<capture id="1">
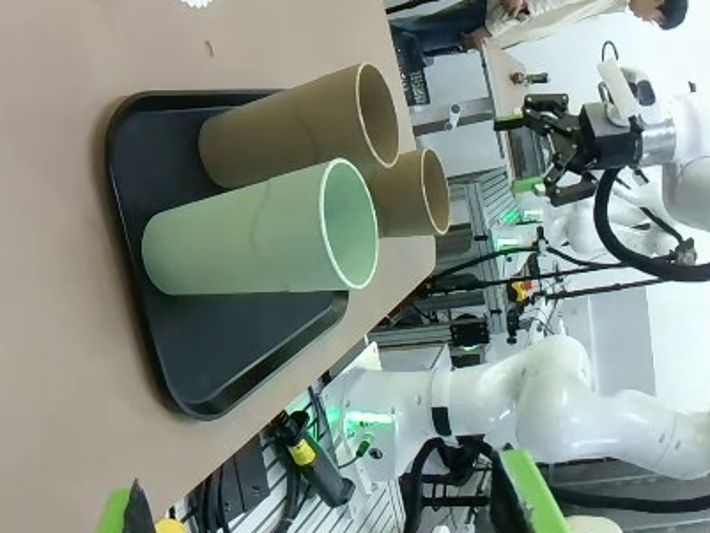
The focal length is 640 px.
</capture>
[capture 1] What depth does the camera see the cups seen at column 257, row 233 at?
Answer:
16.0 in or so.
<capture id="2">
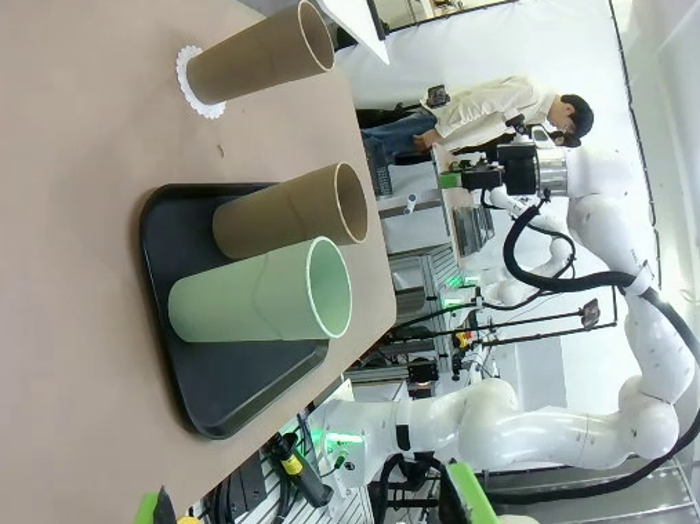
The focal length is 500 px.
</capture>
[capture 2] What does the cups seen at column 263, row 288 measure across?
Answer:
Maybe 2.8 in.
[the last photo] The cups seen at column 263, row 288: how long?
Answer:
It measures roughly 6.7 in.
